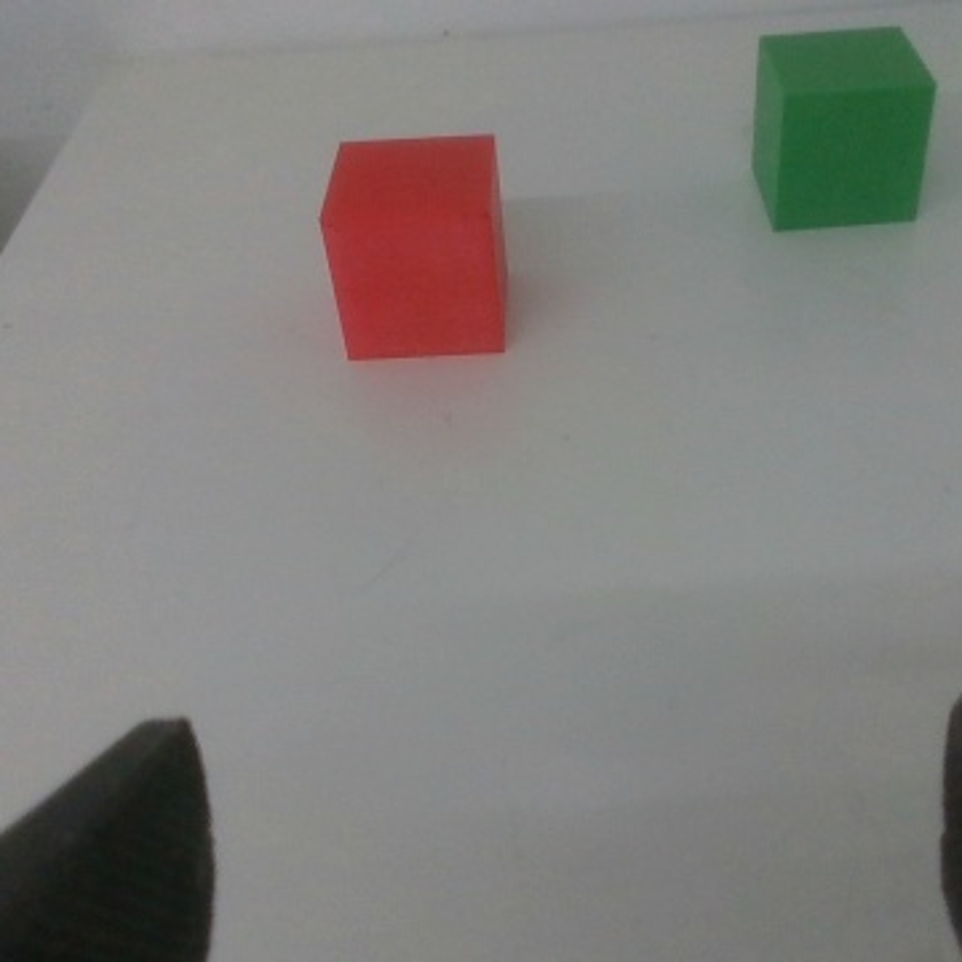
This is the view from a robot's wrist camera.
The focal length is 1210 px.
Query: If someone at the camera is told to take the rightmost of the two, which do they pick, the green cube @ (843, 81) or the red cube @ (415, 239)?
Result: The green cube.
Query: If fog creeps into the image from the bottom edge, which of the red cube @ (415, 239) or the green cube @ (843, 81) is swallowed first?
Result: The red cube.
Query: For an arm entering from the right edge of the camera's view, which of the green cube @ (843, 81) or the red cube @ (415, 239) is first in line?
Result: The green cube.
